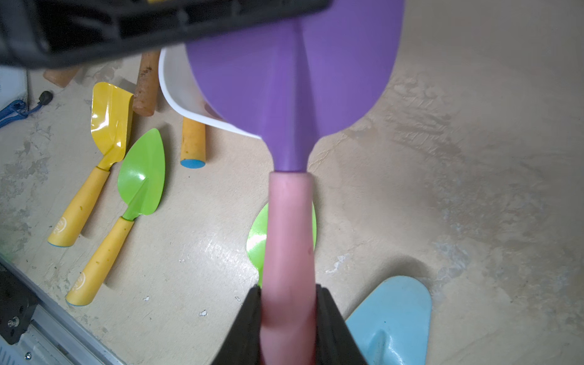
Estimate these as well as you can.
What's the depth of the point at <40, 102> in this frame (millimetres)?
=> 315 mm
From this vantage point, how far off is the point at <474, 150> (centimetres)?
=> 20.2 cm
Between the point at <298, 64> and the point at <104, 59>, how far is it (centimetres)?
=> 5.7 cm
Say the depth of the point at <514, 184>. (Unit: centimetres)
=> 19.4 cm
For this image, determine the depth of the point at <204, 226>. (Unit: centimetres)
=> 25.3 cm
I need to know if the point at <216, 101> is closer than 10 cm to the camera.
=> yep
